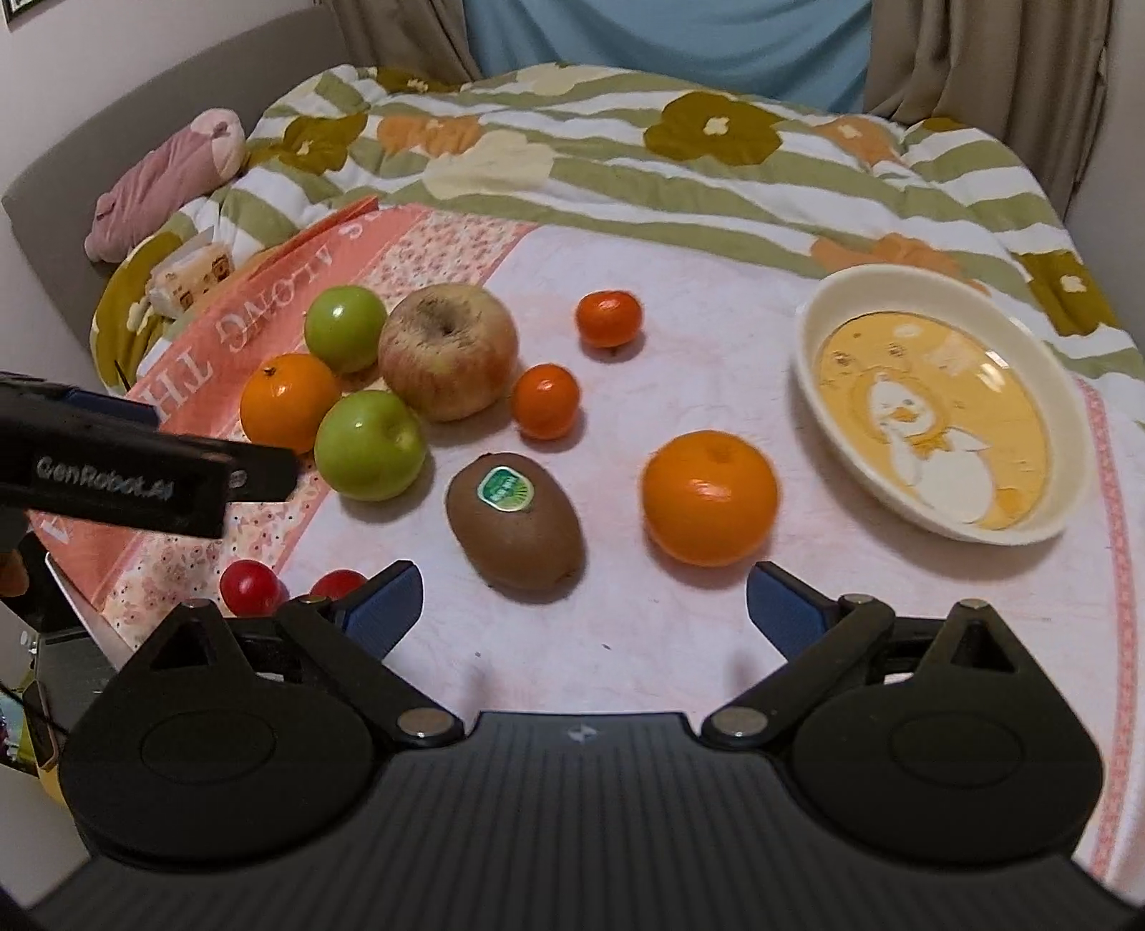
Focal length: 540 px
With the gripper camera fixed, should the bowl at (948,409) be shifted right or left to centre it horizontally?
left
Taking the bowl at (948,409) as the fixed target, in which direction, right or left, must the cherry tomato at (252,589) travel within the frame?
right
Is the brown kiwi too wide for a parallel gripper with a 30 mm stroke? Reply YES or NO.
YES
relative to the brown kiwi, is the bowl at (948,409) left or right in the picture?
right
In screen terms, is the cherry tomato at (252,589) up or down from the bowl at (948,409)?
down
